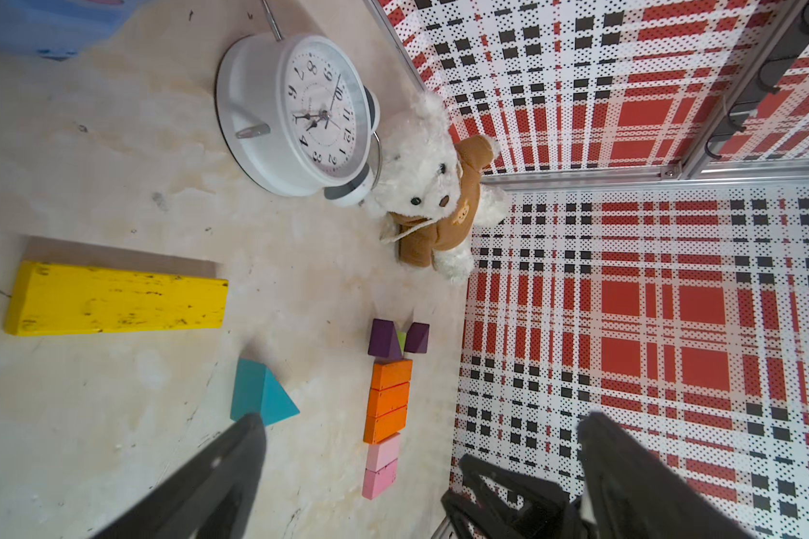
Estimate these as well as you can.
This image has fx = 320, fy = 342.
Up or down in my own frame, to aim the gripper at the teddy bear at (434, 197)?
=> Down
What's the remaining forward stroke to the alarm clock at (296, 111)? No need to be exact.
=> Around 18 centimetres
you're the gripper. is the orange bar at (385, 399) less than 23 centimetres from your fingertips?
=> No
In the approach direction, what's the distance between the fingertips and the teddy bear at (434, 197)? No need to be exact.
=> Around 28 centimetres
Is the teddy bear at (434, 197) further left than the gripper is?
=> No
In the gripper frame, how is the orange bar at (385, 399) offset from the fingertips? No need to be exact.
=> Left: 4 centimetres, then down: 26 centimetres, then forward: 22 centimetres
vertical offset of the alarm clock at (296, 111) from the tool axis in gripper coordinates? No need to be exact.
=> Up: 7 centimetres
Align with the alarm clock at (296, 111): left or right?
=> Left
